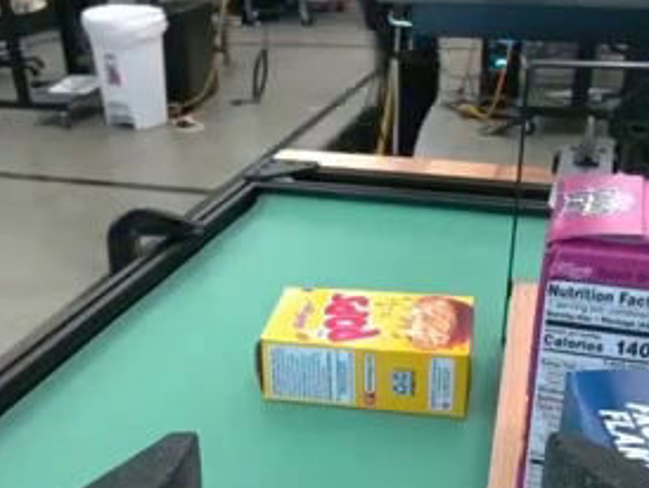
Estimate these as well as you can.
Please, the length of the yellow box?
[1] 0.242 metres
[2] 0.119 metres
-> 2
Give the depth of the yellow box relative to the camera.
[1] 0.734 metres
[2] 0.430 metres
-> 2
